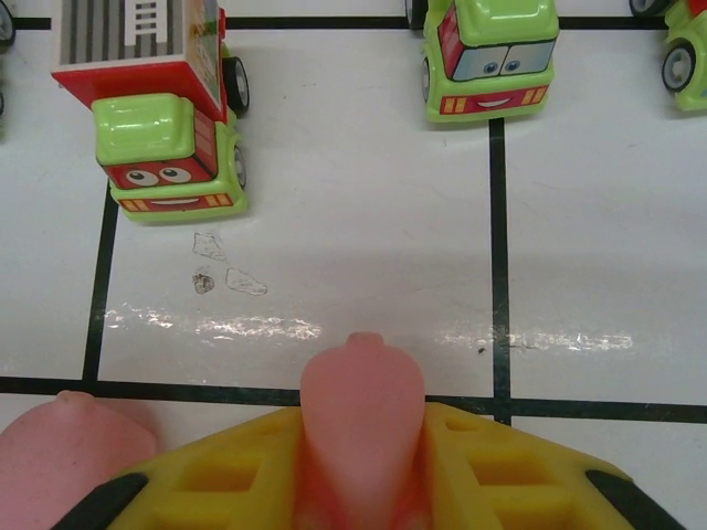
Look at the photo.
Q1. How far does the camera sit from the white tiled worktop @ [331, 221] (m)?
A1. About 0.111 metres

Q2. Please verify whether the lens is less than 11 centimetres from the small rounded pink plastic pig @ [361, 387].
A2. Yes

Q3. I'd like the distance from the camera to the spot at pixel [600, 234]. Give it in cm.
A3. About 10.7 centimetres

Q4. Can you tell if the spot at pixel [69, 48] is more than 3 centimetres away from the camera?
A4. Yes

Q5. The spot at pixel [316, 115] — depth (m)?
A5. About 0.116 metres

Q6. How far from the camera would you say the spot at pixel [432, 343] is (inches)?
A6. About 4.1 inches

